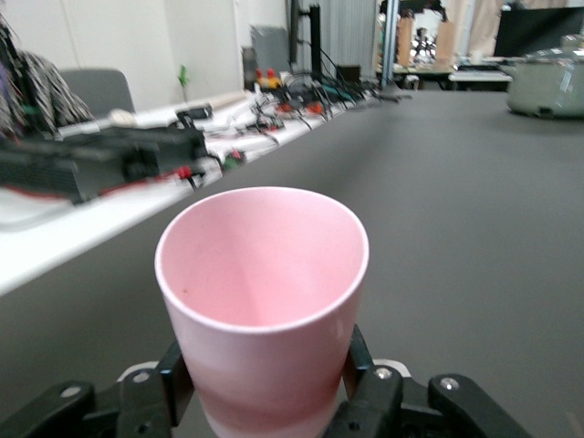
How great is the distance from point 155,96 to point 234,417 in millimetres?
2822

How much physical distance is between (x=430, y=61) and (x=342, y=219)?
327.4cm

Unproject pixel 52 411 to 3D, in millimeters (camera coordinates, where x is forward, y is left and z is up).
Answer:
(96, 66, -51)

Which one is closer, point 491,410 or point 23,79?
point 491,410

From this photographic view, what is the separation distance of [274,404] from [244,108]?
4.181 ft

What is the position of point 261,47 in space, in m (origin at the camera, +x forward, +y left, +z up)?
(2.418, 0.232, 1.202)

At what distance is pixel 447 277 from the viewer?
1.001 ft

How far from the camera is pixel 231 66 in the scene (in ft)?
8.233

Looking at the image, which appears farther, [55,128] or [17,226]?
[55,128]

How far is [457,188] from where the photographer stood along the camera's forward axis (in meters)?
0.494

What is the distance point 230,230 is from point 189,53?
9.399ft

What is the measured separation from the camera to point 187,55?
261.1 cm

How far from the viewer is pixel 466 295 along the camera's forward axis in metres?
0.284

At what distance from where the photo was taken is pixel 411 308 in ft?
0.888

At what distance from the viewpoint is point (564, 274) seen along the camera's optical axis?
30.5 centimetres

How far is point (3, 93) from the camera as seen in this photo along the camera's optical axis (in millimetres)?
892

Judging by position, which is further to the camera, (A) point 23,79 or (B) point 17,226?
(A) point 23,79
